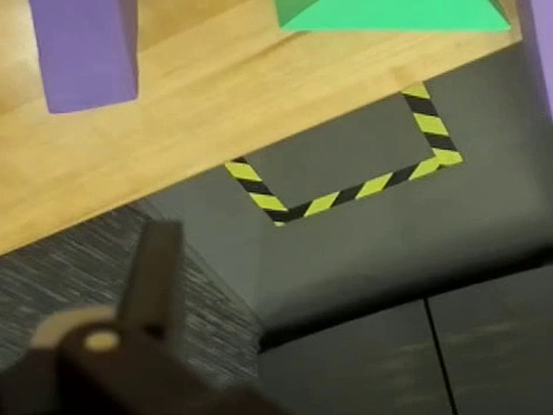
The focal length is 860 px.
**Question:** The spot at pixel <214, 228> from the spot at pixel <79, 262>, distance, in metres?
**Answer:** It's about 0.343 m.

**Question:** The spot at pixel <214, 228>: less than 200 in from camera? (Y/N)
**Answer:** Y.

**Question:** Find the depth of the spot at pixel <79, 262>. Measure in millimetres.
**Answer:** It's roughly 2110 mm from the lens.

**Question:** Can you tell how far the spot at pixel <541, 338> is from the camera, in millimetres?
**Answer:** 2347 mm or so.

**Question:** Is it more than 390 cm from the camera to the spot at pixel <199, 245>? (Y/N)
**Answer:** N.

